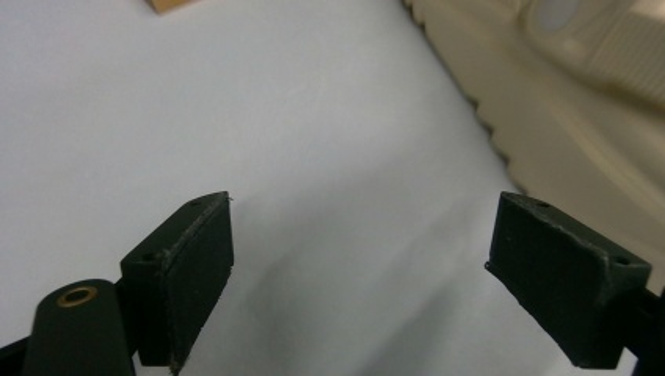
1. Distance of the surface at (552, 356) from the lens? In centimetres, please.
That's 11.6 cm.
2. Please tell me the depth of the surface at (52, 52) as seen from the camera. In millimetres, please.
Roughly 169 mm.
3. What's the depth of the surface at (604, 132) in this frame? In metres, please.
About 0.108 m.
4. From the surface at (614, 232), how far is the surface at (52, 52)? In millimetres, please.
246 mm or so.
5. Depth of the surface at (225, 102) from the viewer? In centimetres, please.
About 16.0 cm from the camera.
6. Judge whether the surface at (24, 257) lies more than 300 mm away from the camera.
no
